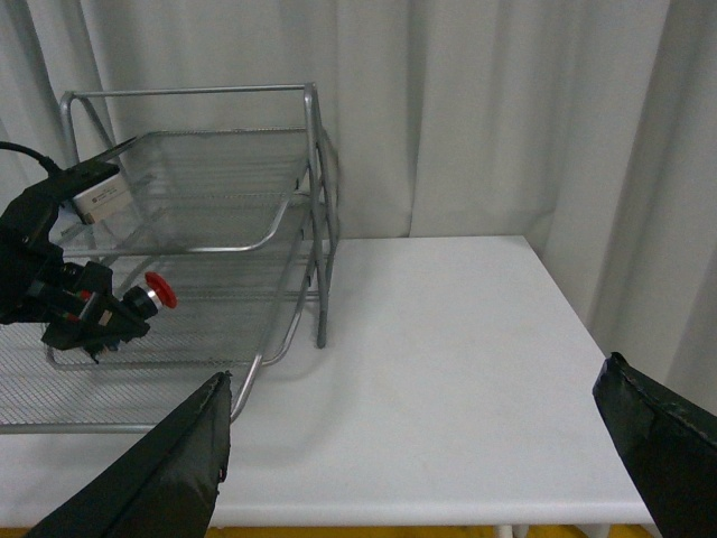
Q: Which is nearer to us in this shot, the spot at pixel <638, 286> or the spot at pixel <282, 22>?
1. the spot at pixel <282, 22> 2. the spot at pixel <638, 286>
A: 1.
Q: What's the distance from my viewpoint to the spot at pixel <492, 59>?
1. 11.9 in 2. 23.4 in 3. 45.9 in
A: 2.
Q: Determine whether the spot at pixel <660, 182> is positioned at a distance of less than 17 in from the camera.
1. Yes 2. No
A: 2.
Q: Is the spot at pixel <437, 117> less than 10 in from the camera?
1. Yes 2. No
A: 2.
